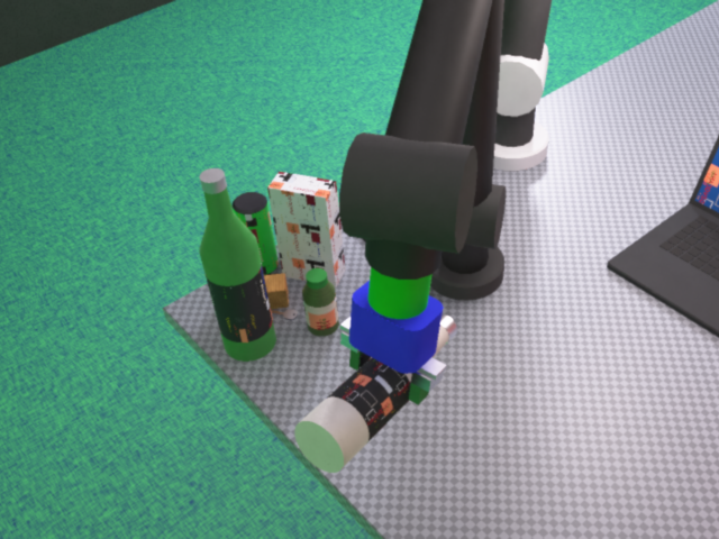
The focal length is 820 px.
> Now find how far the bottle near [235, 275] is from the box near [307, 226]. I need it in m. Leave out the unit.
0.18
> Depth to the cube near [276, 291], please. I need it in m. Leave out the unit.
1.24
> camera to the bottle near [235, 275] distance pls
I need it in m. Leave out the unit.
1.08
> Based on this photo, what's the distance between the cube near [276, 291] and pixel [284, 407]? I need it in m. Leave out the unit.
0.19
> Distance from pixel [495, 264] to pixel [247, 506]? I need it in m. Leave out the unit.
0.83
> I need to know which is nearer the camera, the box near [307, 226] or pixel [544, 112].
box near [307, 226]
> I want to know how far pixel [410, 164] is from pixel [544, 112]. I need it in m. Leave out the unit.
1.01
> distance camera pixel [247, 506]
I need it in m. Leave out the unit.
1.74
